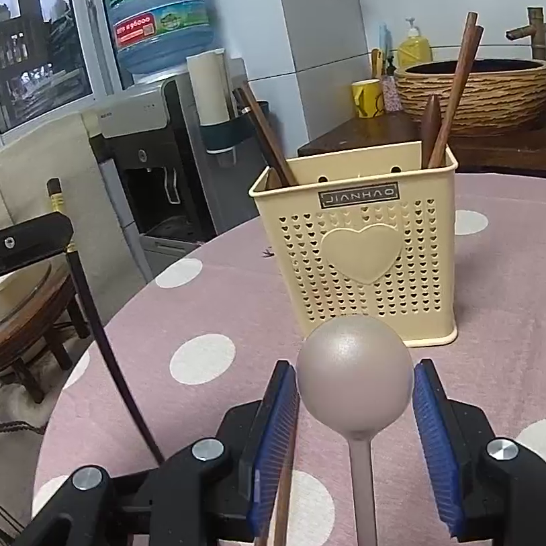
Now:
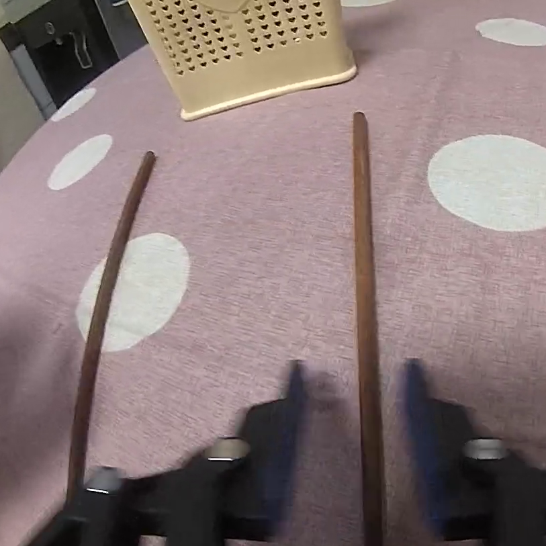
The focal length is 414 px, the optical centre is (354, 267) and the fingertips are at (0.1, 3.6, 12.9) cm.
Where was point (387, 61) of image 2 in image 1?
[481, 323]
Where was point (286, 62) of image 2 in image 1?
[402, 325]
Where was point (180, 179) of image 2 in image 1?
[314, 423]
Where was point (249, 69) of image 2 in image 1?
[371, 326]
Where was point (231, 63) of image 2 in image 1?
[356, 319]
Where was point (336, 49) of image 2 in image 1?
[446, 319]
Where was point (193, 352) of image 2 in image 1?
out of view
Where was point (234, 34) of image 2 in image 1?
[364, 299]
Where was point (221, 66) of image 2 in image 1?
[347, 319]
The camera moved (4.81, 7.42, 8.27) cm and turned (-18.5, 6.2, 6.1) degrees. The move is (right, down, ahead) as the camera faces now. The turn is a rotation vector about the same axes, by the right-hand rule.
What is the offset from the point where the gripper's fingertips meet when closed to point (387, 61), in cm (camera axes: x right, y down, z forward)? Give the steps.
Same point in image 1: (481, 323)
Lens distortion: too large to triangulate
Depth by eye ~ 27.6 cm
Right of the camera ~ 2.4 cm
Down from the camera ~ -15.1 cm
From the fingertips = (right, down, depth) - fingertips = (2.4, -15.1, 27.6) - (0.1, 3.6, 12.9) = (2.3, -18.7, 14.7) cm
If I closed now, would that point be between the fingertips? no
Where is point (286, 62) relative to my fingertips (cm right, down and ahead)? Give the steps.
Same point in image 1: (402, 325)
Lens distortion: too large to triangulate
Depth by eye ~ 25.1 cm
Right of the camera ~ -4.6 cm
Down from the camera ~ -13.7 cm
From the fingertips = (right, down, depth) - fingertips = (-4.6, -13.7, 25.1) - (0.1, 3.6, 12.9) = (-4.7, -17.3, 12.2) cm
If I closed now, would that point be between the fingertips? no
